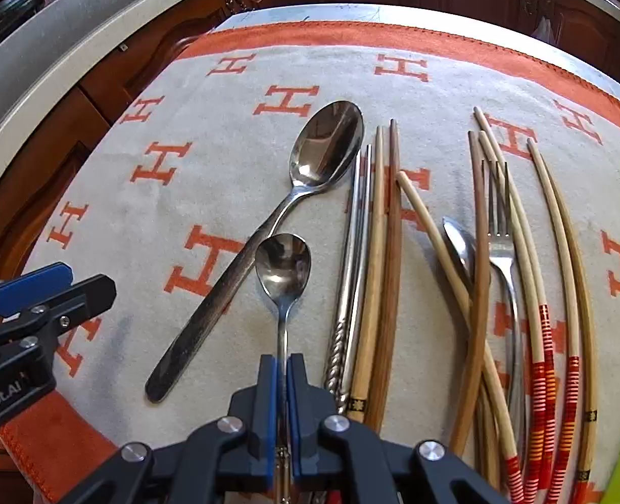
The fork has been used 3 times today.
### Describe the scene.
Metal spoons, a fork and a number of chopsticks are laid out on a pale cloth with an orange border and orange H-shaped motifs. A black and blue gripper reaches in from the bottom of the view. Brown wooden cabinets are visible in the background.

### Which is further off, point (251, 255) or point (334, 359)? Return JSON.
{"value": "point (251, 255)"}

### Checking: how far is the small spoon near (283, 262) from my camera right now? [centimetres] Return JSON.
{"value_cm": 14.2}

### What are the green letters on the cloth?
They're orange, not green; they look like H's.

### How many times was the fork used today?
3 times

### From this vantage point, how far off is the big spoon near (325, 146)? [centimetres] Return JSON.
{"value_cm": 16.9}

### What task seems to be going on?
The gripper seems to be picking up or sorting utensils on a cloth.

